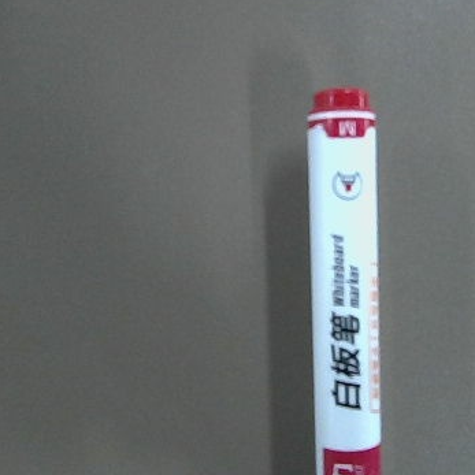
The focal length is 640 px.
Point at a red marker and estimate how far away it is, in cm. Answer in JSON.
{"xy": [341, 133], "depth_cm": 13.5}
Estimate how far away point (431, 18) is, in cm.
17.3
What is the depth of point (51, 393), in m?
0.165
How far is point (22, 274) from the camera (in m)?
0.164
